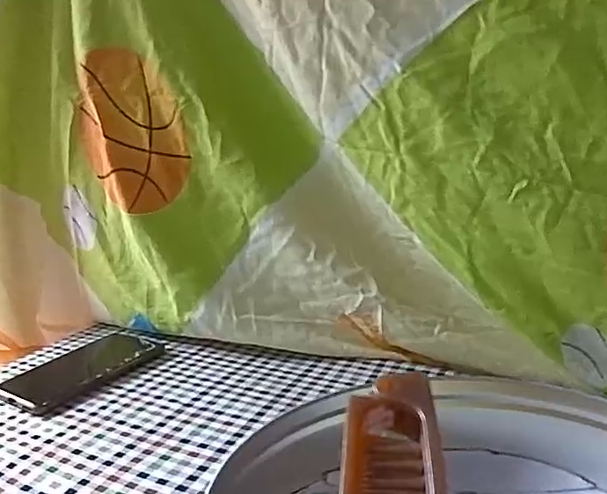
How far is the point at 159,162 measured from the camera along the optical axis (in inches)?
19.77

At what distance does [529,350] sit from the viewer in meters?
0.451

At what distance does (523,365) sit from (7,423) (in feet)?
1.458

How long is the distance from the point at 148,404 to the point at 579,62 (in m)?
0.435

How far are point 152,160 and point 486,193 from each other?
0.999ft

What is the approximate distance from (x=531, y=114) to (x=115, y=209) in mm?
386

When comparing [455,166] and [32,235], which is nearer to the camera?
[455,166]

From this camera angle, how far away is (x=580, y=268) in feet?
1.338

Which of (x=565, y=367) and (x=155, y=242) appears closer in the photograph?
(x=565, y=367)

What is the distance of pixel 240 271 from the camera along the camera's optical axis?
499mm

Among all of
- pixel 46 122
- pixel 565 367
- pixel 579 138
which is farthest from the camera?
pixel 46 122

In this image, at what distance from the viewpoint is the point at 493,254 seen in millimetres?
436

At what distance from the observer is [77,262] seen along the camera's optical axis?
0.557 meters

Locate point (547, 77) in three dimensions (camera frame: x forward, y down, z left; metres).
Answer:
(0.389, -0.147, -0.187)

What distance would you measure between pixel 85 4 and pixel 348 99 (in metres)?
0.299

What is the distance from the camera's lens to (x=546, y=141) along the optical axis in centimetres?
39.9

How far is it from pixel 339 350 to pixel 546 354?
7.66 inches

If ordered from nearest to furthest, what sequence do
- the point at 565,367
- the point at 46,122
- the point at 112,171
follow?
the point at 565,367 < the point at 112,171 < the point at 46,122

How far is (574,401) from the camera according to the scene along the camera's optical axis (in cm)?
27.5

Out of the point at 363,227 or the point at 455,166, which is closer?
the point at 455,166

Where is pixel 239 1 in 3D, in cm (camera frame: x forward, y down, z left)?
(46.5, -23.1, 6.6)

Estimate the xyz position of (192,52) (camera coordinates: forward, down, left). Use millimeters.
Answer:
(484, -188, 109)

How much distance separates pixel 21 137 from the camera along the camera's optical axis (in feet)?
1.794
